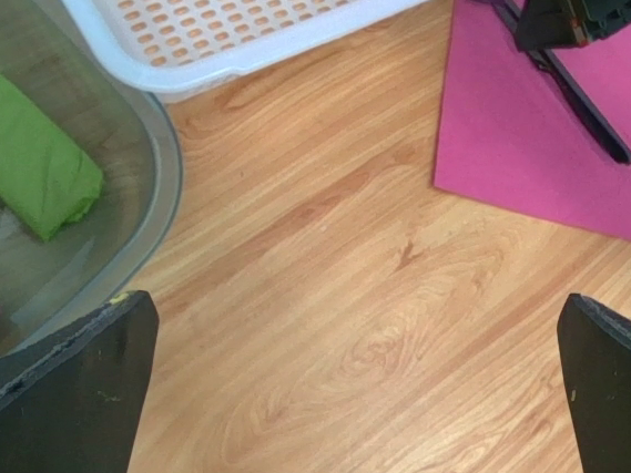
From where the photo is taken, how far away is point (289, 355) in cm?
45.5

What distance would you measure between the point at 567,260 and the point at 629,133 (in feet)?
0.420

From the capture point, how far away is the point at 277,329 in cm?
45.8

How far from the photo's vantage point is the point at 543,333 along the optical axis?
49.4 cm

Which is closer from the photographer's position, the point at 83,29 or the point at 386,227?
the point at 83,29

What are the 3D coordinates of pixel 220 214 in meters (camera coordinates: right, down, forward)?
(-0.061, -0.015, 0.472)

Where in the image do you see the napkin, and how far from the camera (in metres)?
[523,141], 0.535 metres

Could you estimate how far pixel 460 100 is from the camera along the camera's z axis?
1.746 feet

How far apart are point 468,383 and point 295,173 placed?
182 millimetres

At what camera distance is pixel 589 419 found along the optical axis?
0.417ft

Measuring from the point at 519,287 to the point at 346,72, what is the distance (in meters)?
0.198

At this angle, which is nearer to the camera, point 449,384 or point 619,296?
point 449,384

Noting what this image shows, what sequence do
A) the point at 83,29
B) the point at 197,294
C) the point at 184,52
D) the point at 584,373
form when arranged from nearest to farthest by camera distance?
1. the point at 584,373
2. the point at 83,29
3. the point at 197,294
4. the point at 184,52

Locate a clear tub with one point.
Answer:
(149, 148)

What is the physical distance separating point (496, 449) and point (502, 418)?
0.067ft

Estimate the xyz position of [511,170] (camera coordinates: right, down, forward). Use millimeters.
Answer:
(146, -49, 524)

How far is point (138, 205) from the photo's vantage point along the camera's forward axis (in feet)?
1.514

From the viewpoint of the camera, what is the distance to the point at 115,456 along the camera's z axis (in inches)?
5.05

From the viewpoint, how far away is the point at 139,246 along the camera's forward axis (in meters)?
0.379

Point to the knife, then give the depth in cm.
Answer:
[591, 115], 54.4 cm
